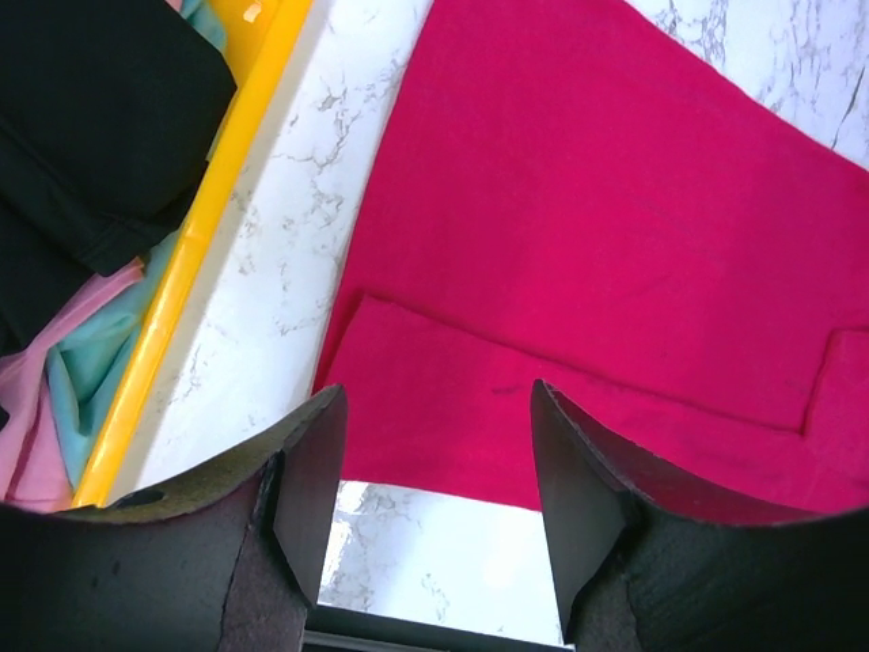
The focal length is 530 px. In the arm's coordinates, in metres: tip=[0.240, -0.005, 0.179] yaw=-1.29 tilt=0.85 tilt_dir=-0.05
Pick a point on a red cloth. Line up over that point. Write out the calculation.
Red cloth: pixel (587, 204)
Spot straight below the gripper: (338, 336)
Gap right in the image ≈ 0.165 m
Gap up in the image ≈ 0.082 m
Image right, in the arm's axes = (cos(yaw), sin(yaw)) = (cos(-1.29), sin(-1.29)) = (0.277, -0.961)
Image up, in the arm's axes = (-sin(yaw), cos(yaw)) = (0.961, 0.277)
Move = gap right × image right + gap up × image up = 0.165 × (0.277, -0.961) + 0.082 × (0.961, 0.277) = (0.125, -0.136) m
Target = tip + move = (0.240, -0.005) + (0.125, -0.136) = (0.365, -0.141) m
Length of the move = √(0.125² + (-0.136)²) = 0.185 m
Lined up already (within 0.02 m)? 0.185 ≥ 0.02, so no
